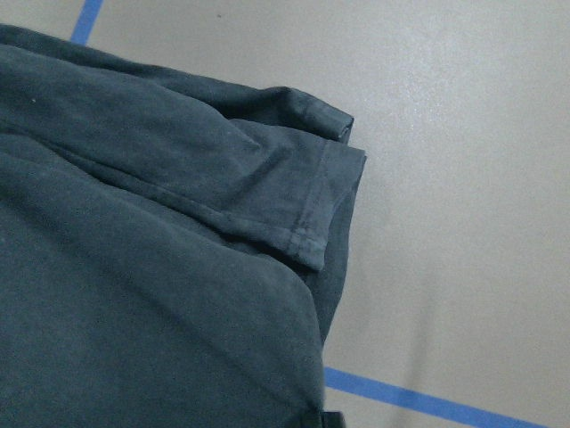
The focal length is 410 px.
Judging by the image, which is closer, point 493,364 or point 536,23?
point 493,364

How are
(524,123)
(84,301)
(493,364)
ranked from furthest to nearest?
1. (524,123)
2. (493,364)
3. (84,301)

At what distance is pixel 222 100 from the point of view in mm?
224

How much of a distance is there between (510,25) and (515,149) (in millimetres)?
82

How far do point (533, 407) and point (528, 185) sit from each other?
127 mm

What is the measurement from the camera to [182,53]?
242 millimetres

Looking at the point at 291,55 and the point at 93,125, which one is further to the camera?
the point at 291,55

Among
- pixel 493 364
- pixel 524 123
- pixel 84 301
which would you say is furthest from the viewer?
pixel 524 123

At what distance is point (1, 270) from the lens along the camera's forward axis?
0.198 m

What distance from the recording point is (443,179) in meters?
0.243

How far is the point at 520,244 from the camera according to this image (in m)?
0.241

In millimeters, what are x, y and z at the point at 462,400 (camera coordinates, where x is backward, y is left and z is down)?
(-225, -96, 103)

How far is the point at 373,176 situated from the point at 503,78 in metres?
0.106

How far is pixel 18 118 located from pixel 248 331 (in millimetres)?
162

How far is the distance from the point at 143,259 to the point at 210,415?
0.078m

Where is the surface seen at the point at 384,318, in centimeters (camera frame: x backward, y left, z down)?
(-22.8, -5.4, 5.9)

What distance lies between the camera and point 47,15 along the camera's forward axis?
0.240 metres

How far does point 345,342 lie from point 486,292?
87 millimetres

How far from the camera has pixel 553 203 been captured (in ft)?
0.808

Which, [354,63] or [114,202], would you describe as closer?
[114,202]

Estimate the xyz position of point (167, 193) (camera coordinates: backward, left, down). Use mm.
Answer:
(-211, 61, -10)

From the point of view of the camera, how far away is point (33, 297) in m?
0.198

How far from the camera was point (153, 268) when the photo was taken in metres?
0.194
